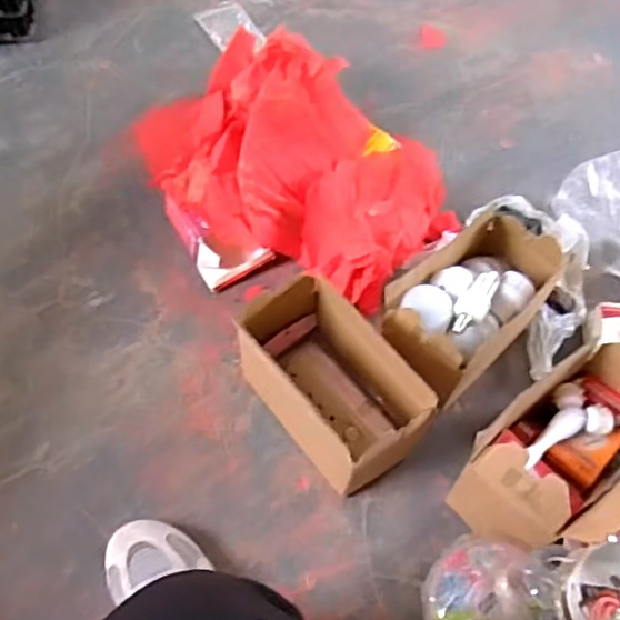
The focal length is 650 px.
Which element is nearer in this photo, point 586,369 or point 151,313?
point 586,369

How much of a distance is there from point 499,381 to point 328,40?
74.1 centimetres

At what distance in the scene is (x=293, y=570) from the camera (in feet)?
2.35

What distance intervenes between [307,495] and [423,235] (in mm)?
395

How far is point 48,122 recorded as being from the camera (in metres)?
1.06

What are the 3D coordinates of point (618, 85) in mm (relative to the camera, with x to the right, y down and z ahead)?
(551, -402, 1164)

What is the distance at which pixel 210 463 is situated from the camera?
0.78 meters

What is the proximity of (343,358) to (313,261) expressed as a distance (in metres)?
0.15

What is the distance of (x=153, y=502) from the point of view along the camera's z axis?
0.76 metres

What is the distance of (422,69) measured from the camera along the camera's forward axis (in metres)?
1.18

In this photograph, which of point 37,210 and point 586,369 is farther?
point 37,210

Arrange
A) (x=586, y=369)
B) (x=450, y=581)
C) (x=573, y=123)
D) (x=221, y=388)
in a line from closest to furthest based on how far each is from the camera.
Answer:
(x=450, y=581) < (x=586, y=369) < (x=221, y=388) < (x=573, y=123)

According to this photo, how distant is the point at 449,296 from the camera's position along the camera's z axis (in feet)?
2.40

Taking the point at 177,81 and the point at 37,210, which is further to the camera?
the point at 177,81

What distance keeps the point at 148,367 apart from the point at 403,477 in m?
0.35

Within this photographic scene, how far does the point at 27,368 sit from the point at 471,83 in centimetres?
86.2

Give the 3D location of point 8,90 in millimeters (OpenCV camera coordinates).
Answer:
(-516, -376, 1115)

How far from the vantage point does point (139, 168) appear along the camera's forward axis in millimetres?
1021

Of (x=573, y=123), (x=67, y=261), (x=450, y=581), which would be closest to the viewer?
(x=450, y=581)

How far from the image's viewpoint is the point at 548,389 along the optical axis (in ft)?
2.36

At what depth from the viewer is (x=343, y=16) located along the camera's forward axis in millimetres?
1262

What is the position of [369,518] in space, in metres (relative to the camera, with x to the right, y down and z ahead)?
(0.069, 0.241, 0.754)

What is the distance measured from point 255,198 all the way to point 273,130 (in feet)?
0.32
